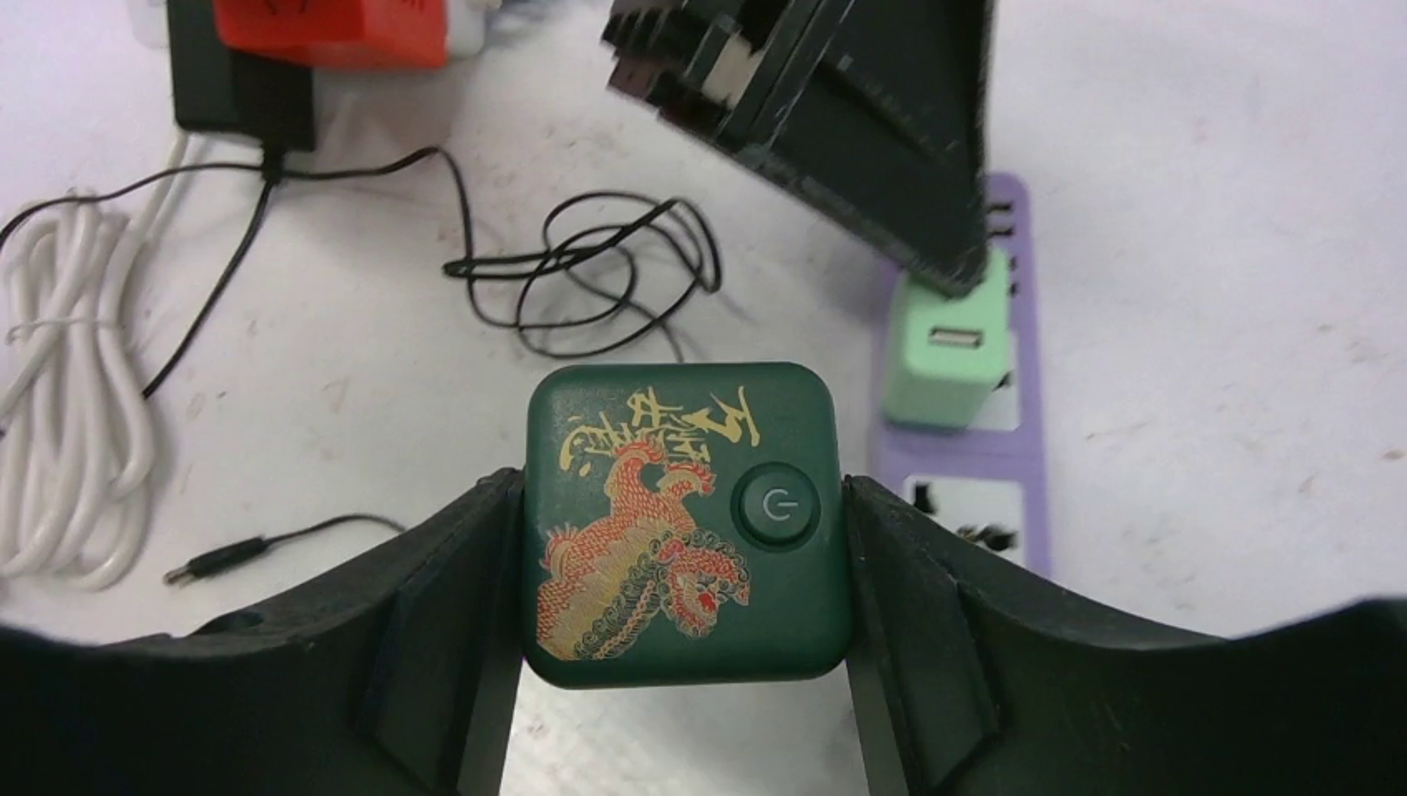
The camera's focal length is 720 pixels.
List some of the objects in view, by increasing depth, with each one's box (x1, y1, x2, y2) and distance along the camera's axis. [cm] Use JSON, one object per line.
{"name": "light green plug adapter", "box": [883, 247, 1010, 428], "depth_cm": 17.9}
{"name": "purple power strip", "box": [871, 174, 1050, 577], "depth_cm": 20.9}
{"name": "white coiled cable", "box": [0, 179, 173, 590], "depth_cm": 26.9}
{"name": "black power adapter", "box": [166, 0, 317, 153], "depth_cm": 28.0}

